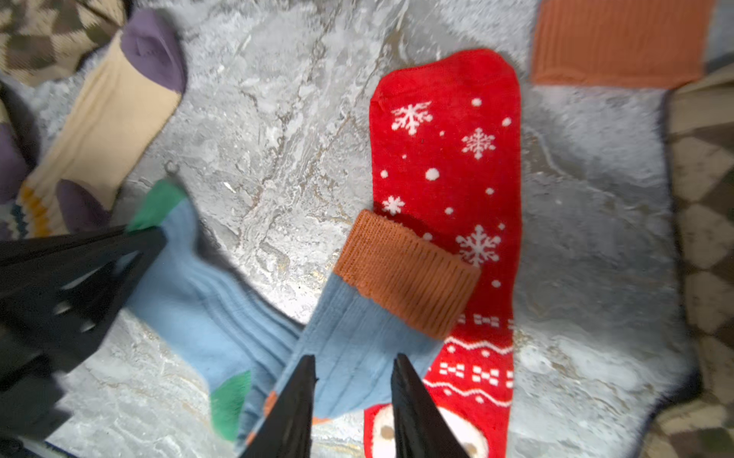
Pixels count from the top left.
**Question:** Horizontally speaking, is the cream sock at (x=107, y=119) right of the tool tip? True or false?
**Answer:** false

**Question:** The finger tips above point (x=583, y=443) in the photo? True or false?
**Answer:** true

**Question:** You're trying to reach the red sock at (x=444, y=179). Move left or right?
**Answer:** right

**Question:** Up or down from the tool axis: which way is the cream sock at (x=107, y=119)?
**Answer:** up

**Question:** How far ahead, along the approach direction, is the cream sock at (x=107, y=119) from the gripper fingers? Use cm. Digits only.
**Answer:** 15.5

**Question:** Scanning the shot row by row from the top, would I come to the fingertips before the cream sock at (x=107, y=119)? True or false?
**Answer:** false

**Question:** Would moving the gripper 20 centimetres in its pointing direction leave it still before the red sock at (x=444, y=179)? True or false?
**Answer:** false

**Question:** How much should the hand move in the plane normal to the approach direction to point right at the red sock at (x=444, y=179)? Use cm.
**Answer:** right 4.9 and up 4.4

